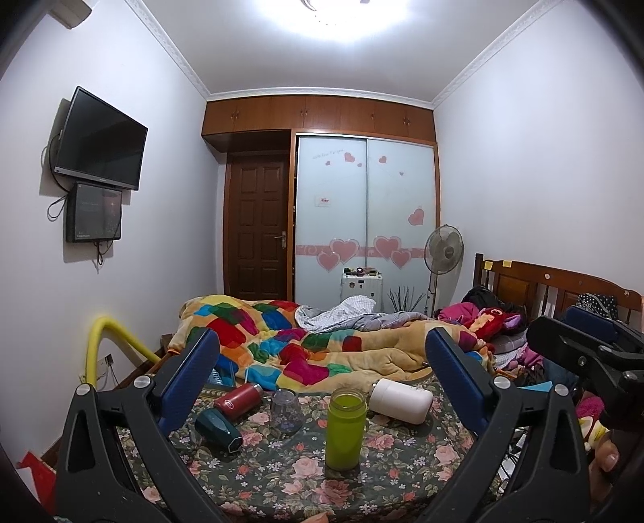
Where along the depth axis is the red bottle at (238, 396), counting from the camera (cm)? 46.5 cm
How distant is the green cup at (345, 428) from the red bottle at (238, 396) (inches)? 11.0 in
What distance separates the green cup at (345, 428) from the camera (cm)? 30.2 cm
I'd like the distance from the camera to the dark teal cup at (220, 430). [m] 0.349 m
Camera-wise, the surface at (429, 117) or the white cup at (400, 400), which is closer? The white cup at (400, 400)
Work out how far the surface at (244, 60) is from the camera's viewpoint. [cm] 154.4 cm
